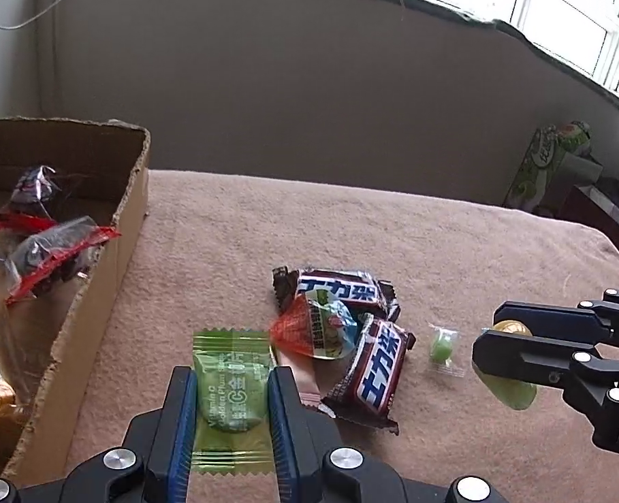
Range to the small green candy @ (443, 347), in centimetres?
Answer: About 24.7 cm.
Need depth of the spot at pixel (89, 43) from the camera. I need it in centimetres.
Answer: About 58.9 cm.
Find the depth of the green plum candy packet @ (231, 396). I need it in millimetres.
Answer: About 114 mm.
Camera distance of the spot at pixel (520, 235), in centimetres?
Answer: About 41.5 cm.
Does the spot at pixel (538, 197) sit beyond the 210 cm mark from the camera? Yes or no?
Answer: No.
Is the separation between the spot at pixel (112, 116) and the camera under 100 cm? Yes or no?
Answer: Yes.
